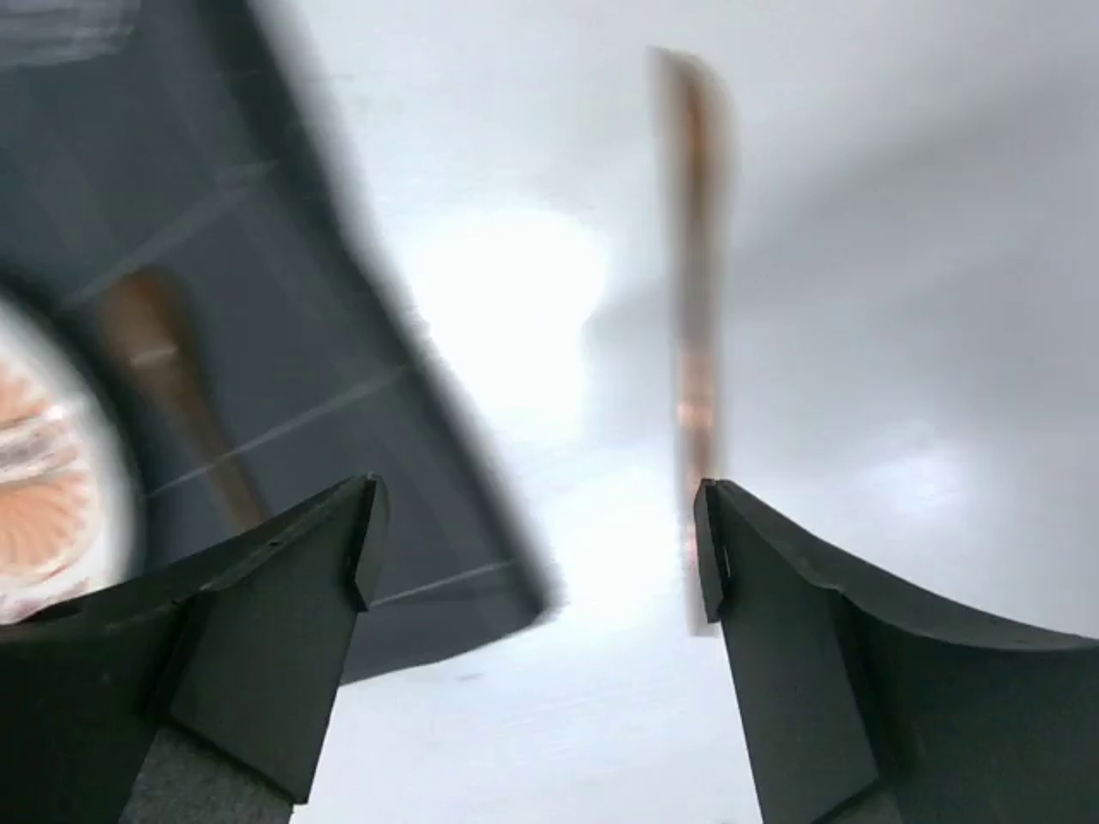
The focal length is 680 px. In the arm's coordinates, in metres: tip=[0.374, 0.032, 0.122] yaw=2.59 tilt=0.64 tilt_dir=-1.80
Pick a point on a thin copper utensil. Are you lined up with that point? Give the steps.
Thin copper utensil: pixel (146, 330)
Going straight down, the gripper lands at: (619, 380)
Gap right in the picture ~ -0.197 m
Gap up in the picture ~ 0.014 m
Picture right, in the arm's axes = (cos(yaw), sin(yaw)) = (cos(2.59), sin(2.59)) = (-0.852, 0.524)
Picture up, in the arm's axes = (-sin(yaw), cos(yaw)) = (-0.524, -0.852)
Move = gap right * picture right + gap up * picture up = -0.197 * (-0.852, 0.524) + 0.014 * (-0.524, -0.852) = (0.161, -0.115) m
New position = tip + move = (0.374, 0.032) + (0.161, -0.115) = (0.535, -0.083) m
Length of the move = sqrt(0.161**2 + (-0.115)**2) = 0.198 m
Lined up (within 0.02 m)? 0.198 >= 0.02, so no
